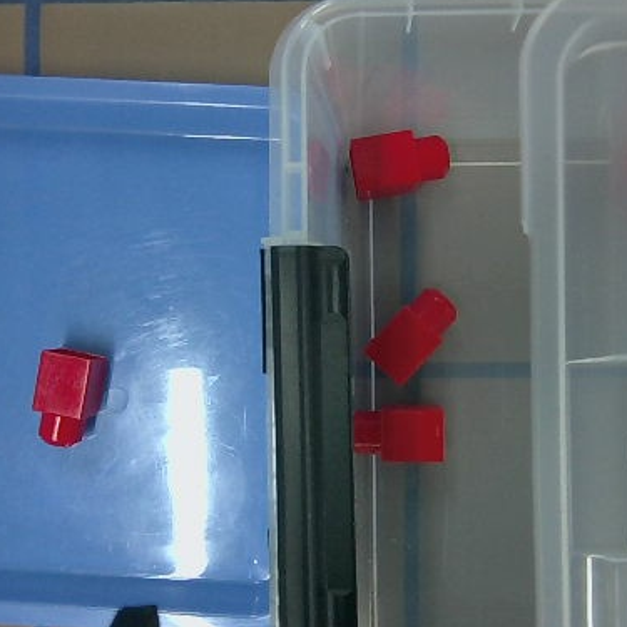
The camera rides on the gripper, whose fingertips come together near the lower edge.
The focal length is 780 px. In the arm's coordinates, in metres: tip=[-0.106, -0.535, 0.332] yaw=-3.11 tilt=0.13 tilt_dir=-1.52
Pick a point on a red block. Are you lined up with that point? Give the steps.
Red block: at (72, 378)
Spot straight below the gripper: (360, 444)
Error right in the image ≈ -0.170 m
Error up in the image ≈ 0.042 m
Image right, in the arm's axes = (cos(yaw), sin(yaw)) = (cos(-3.11), sin(-3.11)) = (-1.000, -0.032)
Image up, in the arm's axes = (-sin(yaw), cos(yaw)) = (0.032, -1.000)
Move = error right × image right + error up × image up = -0.170 × (-1.000, -0.032) + 0.042 × (0.032, -1.000) = (0.171, -0.037) m
Target = tip + move = (-0.106, -0.535) + (0.171, -0.037) = (0.065, -0.572) m
Distance to move = √(0.171² + (-0.037)²) = 0.175 m
Lined up (within 0.02 m)? 0.175 ≥ 0.02, so no
